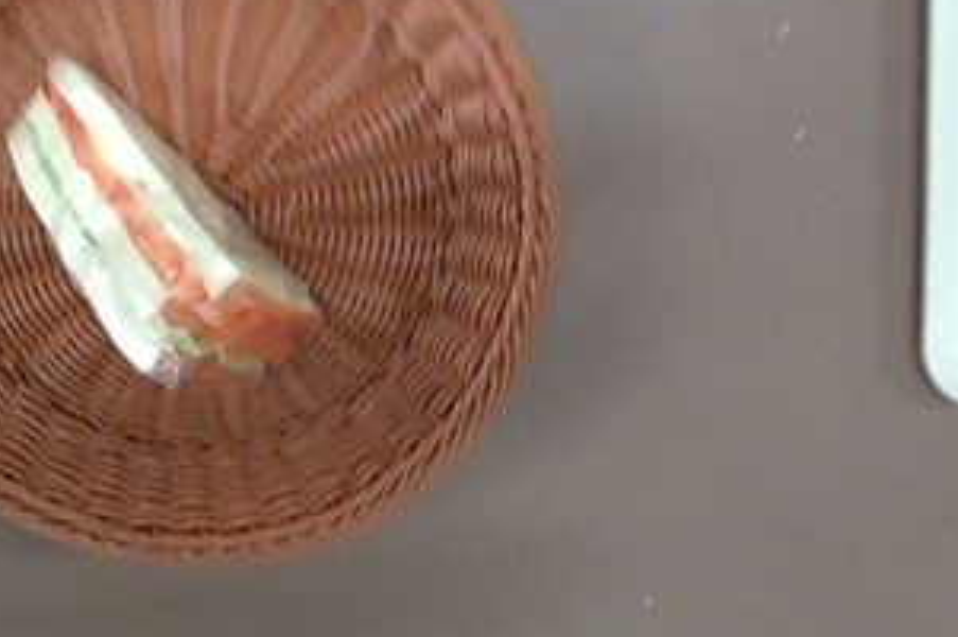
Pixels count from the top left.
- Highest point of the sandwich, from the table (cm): 13.2
